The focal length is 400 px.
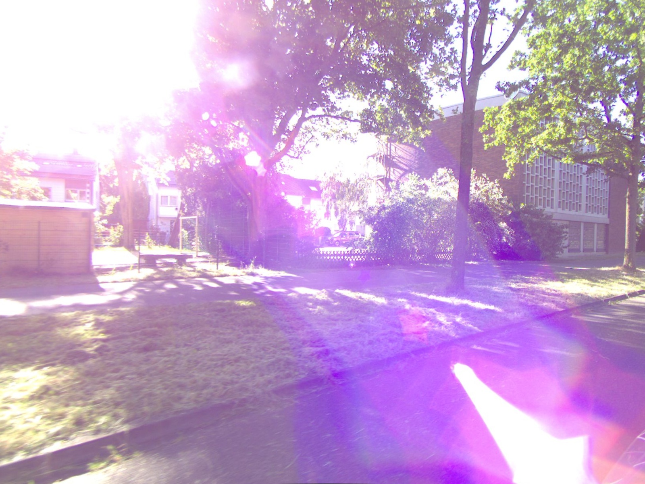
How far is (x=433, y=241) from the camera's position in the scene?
1988 centimetres

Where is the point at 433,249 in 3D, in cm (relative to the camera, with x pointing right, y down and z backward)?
(567, 37, -2034)

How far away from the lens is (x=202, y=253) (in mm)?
23148

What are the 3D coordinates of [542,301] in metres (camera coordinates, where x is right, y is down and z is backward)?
(4.78, 1.24, -8.62)

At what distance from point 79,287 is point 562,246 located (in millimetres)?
25591

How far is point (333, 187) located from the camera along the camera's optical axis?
5349cm

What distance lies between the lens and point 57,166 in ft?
138

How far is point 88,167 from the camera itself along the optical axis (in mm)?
43439

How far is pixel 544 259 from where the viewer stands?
23.2 m

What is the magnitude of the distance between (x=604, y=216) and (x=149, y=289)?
36010 mm

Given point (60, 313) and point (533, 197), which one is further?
point (533, 197)

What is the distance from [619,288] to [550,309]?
5119 mm

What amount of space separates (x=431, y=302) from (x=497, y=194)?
1636 cm

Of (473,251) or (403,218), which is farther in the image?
(473,251)

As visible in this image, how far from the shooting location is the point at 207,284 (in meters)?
10.1

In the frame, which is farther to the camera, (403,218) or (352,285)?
(403,218)

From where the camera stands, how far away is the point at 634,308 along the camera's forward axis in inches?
343

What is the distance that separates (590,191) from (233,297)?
108ft

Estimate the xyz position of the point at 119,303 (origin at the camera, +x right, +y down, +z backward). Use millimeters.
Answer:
(-3760, 1094, -7498)

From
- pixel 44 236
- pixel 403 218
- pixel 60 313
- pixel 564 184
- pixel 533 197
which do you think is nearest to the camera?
pixel 60 313

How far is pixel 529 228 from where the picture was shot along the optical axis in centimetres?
2329

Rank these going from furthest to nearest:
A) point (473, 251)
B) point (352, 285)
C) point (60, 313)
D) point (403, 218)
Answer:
point (473, 251)
point (403, 218)
point (352, 285)
point (60, 313)

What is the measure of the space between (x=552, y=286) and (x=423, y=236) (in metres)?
9.44
